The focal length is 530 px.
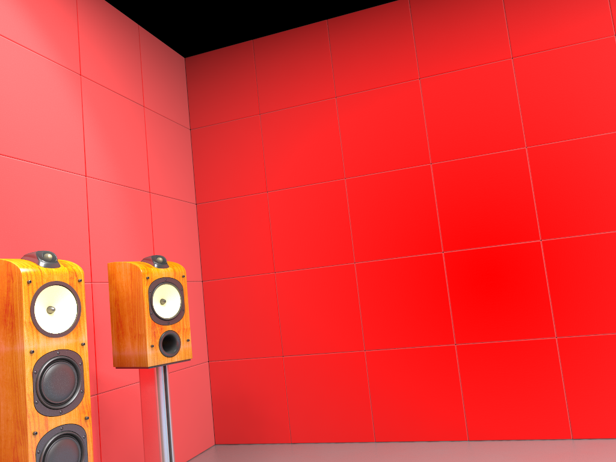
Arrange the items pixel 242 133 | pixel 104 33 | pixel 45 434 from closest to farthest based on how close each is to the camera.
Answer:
pixel 45 434, pixel 104 33, pixel 242 133

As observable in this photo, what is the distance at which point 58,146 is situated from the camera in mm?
2360

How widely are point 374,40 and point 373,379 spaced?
1.97 m

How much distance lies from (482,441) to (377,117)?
73.2 inches

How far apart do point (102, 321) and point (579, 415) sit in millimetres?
2360

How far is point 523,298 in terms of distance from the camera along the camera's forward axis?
278 centimetres

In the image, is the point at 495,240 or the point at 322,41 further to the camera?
the point at 322,41

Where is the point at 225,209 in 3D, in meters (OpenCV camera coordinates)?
(-0.52, -0.14, 3.38)

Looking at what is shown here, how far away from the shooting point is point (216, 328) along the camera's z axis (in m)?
3.33

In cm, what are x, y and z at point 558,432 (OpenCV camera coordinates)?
(125, 101, 267)

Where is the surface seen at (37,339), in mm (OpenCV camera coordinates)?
(-749, 301, 1478)

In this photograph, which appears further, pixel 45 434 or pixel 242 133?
pixel 242 133

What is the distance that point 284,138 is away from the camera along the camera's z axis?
3.29m

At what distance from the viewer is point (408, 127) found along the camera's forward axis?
3044 mm

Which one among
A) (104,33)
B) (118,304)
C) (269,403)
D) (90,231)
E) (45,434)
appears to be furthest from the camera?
(269,403)

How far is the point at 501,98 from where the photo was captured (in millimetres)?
2895

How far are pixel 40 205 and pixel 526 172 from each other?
2355 mm

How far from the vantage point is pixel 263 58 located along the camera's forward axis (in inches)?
133

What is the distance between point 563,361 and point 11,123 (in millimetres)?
2765

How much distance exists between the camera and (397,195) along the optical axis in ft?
9.94

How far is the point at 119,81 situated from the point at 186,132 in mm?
667

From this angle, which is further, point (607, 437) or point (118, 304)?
point (607, 437)

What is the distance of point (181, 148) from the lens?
133 inches
